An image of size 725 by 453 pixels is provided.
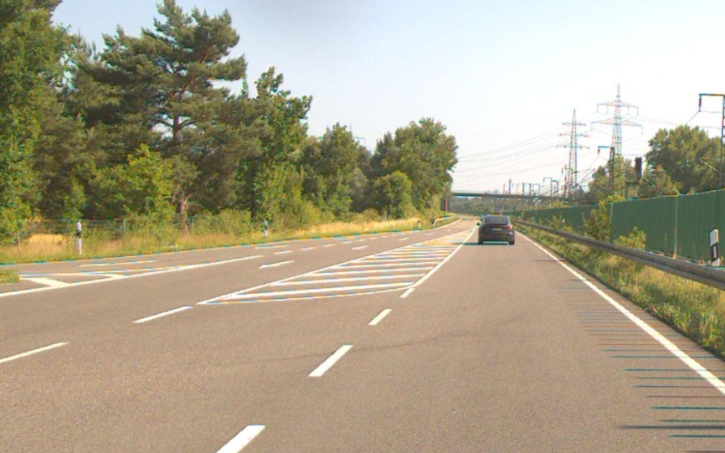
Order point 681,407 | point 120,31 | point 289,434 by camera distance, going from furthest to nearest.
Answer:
point 120,31
point 681,407
point 289,434

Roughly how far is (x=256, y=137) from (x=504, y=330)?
54140 millimetres

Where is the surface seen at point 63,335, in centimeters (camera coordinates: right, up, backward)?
(-368, -128, -1746)

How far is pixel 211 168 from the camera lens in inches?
2868

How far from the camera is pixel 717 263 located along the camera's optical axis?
69.2 ft

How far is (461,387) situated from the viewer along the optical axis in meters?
12.1

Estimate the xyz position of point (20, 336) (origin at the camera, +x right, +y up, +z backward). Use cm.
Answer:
(-412, -127, -1716)

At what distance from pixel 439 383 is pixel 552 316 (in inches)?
328

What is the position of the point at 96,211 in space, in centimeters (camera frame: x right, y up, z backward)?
(-1153, 63, -6127)

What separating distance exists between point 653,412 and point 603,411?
0.45 metres

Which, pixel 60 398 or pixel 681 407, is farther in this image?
pixel 60 398

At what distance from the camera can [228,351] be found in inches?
603

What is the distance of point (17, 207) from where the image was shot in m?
45.3

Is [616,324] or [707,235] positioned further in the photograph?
[707,235]

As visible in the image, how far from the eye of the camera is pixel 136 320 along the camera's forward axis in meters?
19.7

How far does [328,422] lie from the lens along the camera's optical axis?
33.3 ft

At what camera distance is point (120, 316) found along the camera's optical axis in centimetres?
2047

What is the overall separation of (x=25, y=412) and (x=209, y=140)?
57.3 m

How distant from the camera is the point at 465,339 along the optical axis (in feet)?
54.4

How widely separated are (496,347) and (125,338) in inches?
180

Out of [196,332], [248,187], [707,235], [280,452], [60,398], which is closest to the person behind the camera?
[280,452]

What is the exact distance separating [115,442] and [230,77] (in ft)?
203

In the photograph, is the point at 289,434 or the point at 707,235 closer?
the point at 289,434
